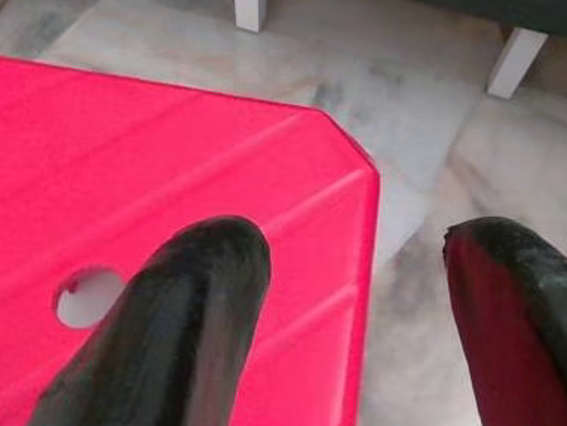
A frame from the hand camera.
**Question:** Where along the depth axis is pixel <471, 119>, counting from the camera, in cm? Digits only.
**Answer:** 87.5

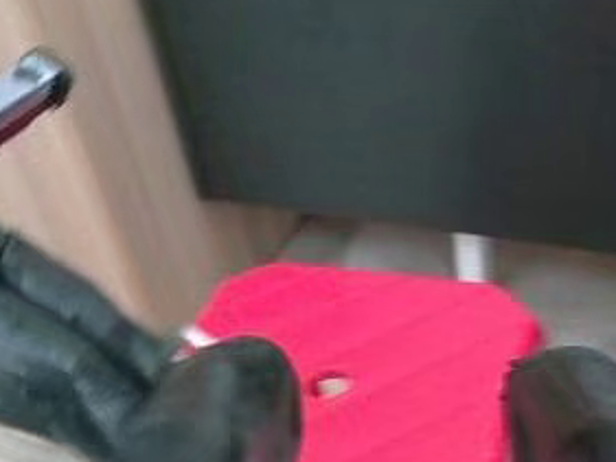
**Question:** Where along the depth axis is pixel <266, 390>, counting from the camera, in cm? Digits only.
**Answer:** 9.0

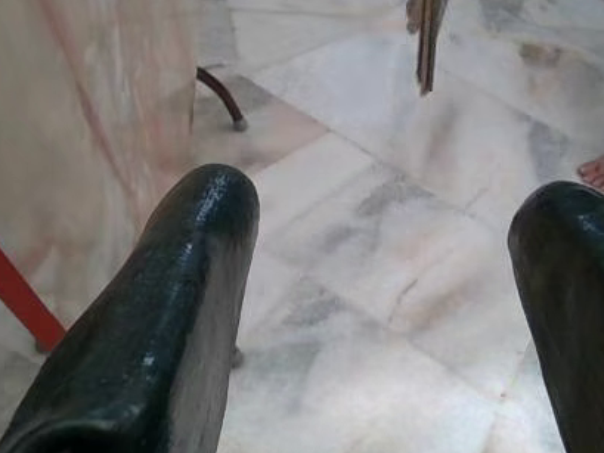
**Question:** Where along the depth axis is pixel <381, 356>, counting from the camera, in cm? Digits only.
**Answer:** 89.0

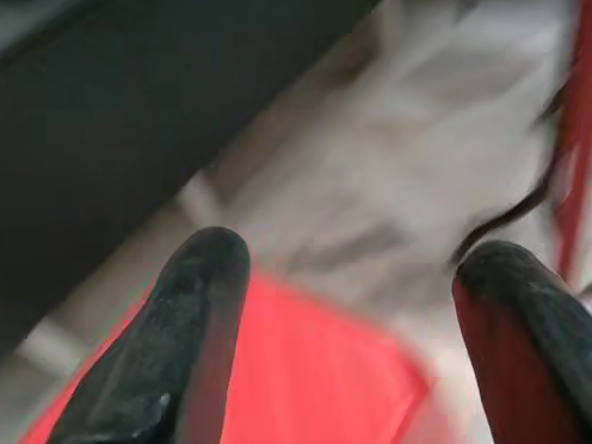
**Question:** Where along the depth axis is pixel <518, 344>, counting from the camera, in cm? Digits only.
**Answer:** 7.0

